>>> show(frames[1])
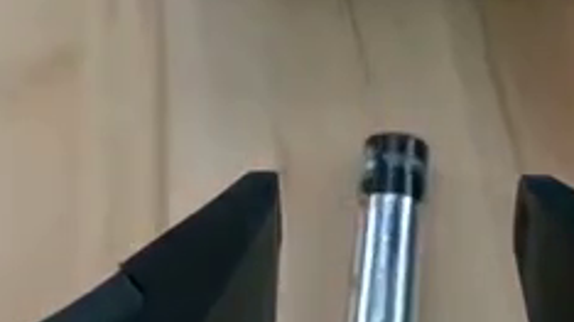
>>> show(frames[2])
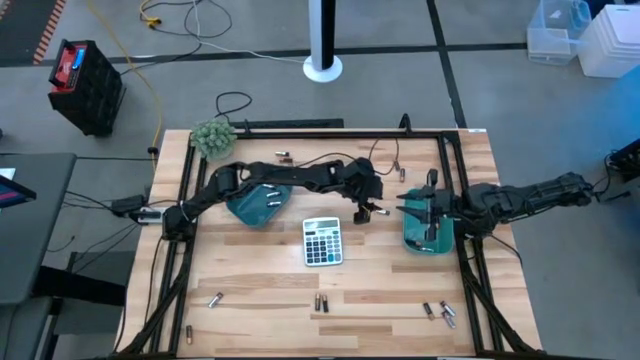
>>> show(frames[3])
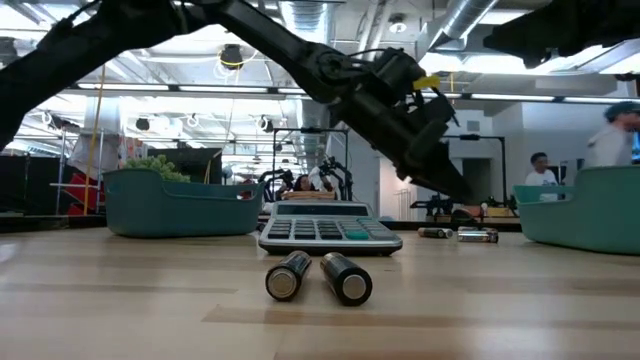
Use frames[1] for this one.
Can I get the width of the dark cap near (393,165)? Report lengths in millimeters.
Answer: 14 millimeters.
